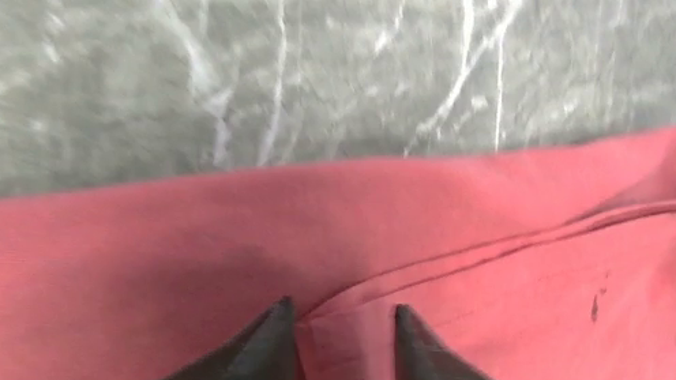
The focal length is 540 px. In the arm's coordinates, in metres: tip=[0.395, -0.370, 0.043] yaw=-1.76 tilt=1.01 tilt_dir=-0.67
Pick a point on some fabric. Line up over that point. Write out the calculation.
Fabric: at (554, 264)
Where the gripper would land: (321, 309)
Offset right in the picture ≈ 0.096 m
Offset up in the picture ≈ 0.011 m
Picture right, in the arm's axes = (cos(yaw), sin(yaw)) = (cos(-1.76), sin(-1.76)) = (-0.188, -0.982)
Picture up, in the arm's axes = (-sin(yaw), cos(yaw)) = (0.982, -0.188)
Move = offset right × picture right + offset up × picture up = 0.096 × (-0.188, -0.982) + 0.011 × (0.982, -0.188) = (-0.007, -0.096) m
Target = tip + move = (0.395, -0.370) + (-0.007, -0.096) = (0.388, -0.466) m
Distance to move = √((-0.007)² + (-0.096)²) = 0.096 m
Lined up to begin with (within 0.02 m)? 0.096 ≥ 0.02, so no
